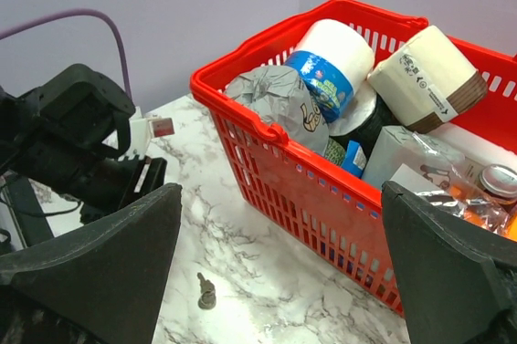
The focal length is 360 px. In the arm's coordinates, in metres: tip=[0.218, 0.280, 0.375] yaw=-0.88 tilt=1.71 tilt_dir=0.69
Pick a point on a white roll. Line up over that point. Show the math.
White roll: at (333, 59)
Going straight down, the gripper lands: below the image
Offset right in the image ≈ 0.061 m
Offset up in the image ≈ 0.325 m
Image right, in the arm's axes = (cos(yaw), sin(yaw)) = (cos(-0.88), sin(-0.88)) = (0.637, -0.771)
Image up, in the arm's axes = (-sin(yaw), cos(yaw)) = (0.771, 0.637)
Move = offset right * image right + offset up * image up = 0.061 * (0.637, -0.771) + 0.325 * (0.771, 0.637) = (0.289, 0.160) m
New position = tip + move = (0.218, 0.280) + (0.289, 0.160) = (0.507, 0.440) m
Length of the move = sqrt(0.289^2 + 0.160^2) = 0.330 m
Lined up to begin with (within 0.02 m)? 0.330 >= 0.02, so no
